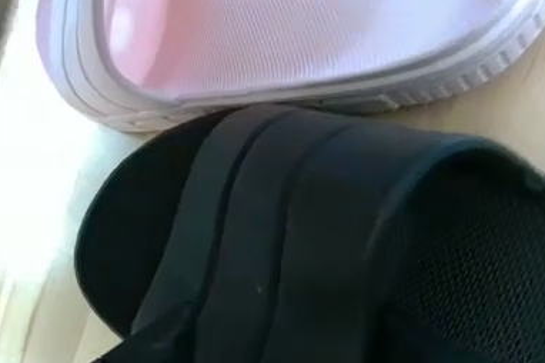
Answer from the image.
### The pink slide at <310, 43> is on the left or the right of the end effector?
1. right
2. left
1. right

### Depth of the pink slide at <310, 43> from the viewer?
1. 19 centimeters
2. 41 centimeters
1. 19 centimeters

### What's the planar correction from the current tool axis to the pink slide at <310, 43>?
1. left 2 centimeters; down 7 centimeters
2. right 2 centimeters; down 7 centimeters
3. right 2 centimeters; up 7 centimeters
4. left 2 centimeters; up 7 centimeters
3. right 2 centimeters; up 7 centimeters

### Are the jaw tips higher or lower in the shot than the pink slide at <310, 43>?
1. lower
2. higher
1. lower

